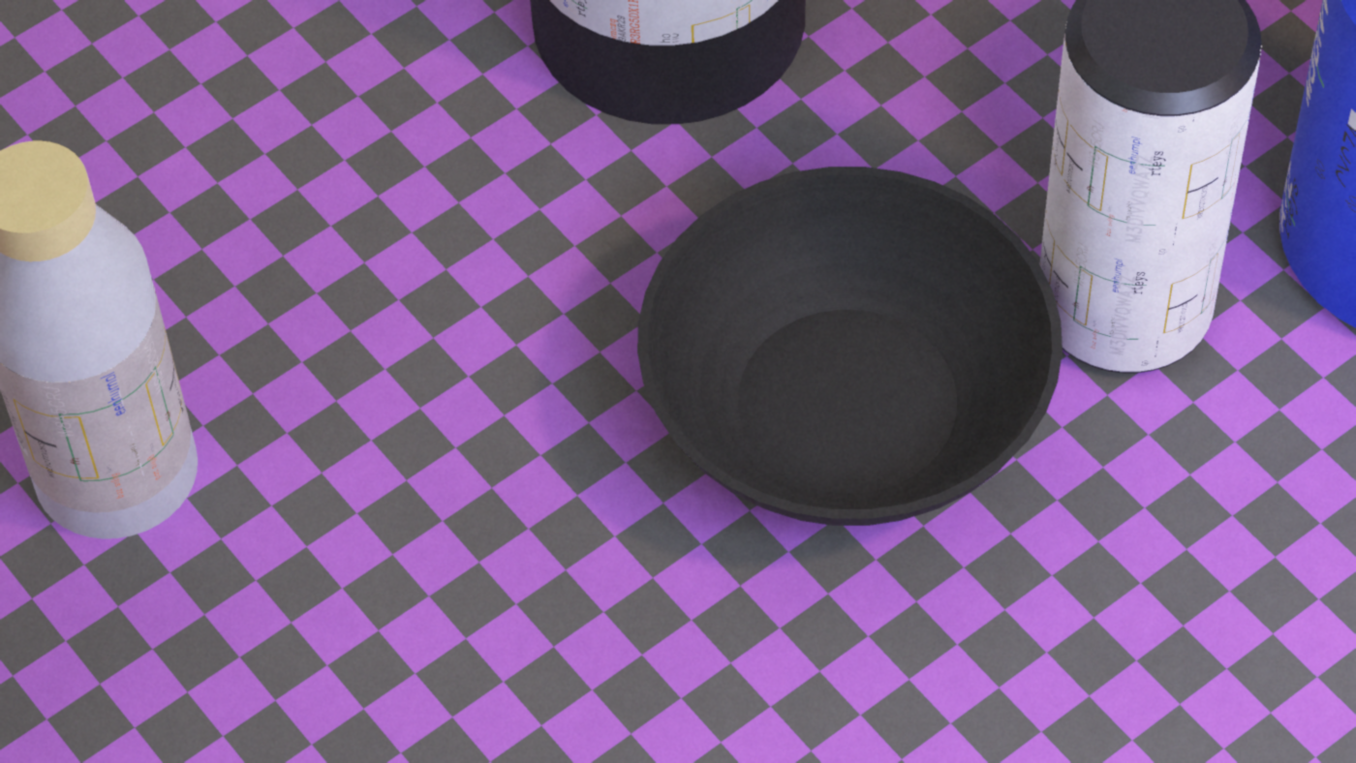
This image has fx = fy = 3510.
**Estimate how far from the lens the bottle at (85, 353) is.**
94.6 cm.

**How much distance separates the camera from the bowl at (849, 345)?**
105.0 cm.

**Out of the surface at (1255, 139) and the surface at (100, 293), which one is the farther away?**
The surface at (1255, 139).

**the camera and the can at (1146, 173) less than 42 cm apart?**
No.

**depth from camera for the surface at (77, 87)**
111.6 cm.

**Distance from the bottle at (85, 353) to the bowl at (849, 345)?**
23.6 cm.

